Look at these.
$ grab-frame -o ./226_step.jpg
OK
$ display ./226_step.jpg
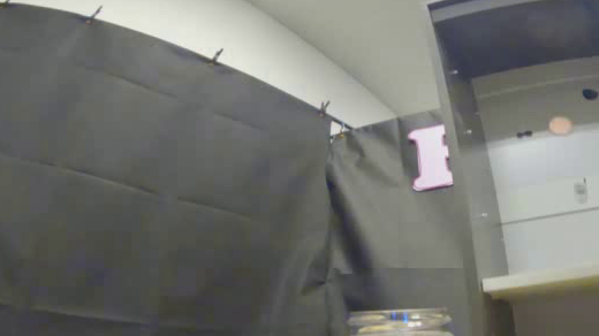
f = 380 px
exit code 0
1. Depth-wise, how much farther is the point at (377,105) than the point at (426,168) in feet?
6.1 feet
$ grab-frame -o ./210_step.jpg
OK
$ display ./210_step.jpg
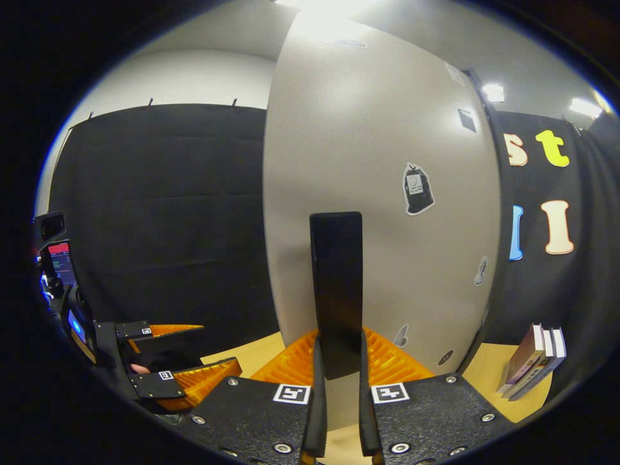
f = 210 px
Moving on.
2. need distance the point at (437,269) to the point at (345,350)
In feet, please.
0.4 feet
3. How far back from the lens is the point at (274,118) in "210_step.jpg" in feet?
0.4 feet
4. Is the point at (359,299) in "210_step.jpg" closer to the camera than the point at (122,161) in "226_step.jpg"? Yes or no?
yes
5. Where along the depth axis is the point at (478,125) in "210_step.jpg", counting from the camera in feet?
0.6 feet
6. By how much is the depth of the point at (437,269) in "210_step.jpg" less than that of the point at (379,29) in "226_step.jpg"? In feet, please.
8.3 feet
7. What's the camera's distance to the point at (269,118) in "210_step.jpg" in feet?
0.4 feet
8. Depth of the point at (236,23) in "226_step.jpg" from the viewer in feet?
7.6 feet
